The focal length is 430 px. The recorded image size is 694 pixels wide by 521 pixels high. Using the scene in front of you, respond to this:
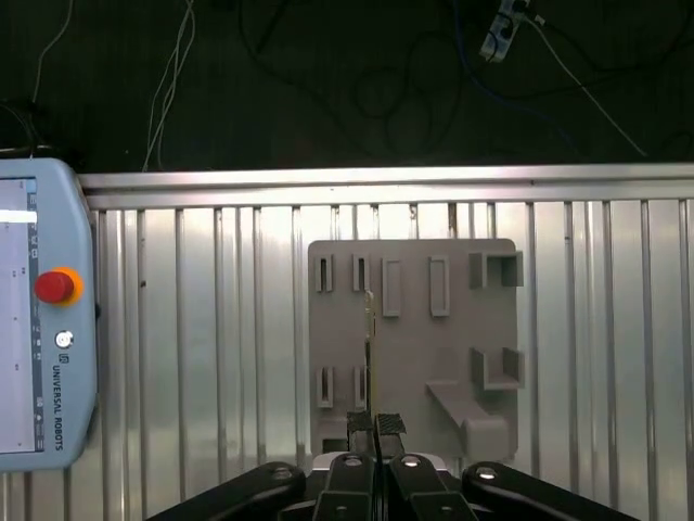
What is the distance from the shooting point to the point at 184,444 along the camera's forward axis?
436 mm

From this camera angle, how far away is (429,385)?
421mm

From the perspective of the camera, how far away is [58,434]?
39.9cm

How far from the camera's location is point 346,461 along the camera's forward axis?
119mm

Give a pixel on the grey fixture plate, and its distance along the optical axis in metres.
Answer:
[435, 358], 0.428 metres

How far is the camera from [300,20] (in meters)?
1.272

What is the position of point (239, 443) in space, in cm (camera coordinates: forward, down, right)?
(43.4, 17.9, -10.8)

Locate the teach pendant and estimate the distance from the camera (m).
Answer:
(37, 326), 0.405 m

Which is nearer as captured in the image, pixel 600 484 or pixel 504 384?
pixel 504 384

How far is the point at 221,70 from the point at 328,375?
1.163 metres

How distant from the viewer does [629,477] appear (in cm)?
43.2

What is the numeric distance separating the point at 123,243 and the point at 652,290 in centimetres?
54.6

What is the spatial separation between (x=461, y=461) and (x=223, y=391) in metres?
0.251

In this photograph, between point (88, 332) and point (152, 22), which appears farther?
point (152, 22)

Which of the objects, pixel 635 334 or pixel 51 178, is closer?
pixel 51 178

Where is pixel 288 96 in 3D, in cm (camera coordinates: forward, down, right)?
(126.8, -50.5, -16.6)

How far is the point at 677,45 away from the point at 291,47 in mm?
1154

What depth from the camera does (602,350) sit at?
1.430ft

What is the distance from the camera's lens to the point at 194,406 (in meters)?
0.435

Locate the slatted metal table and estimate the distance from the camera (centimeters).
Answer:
(606,358), 43.6 centimeters
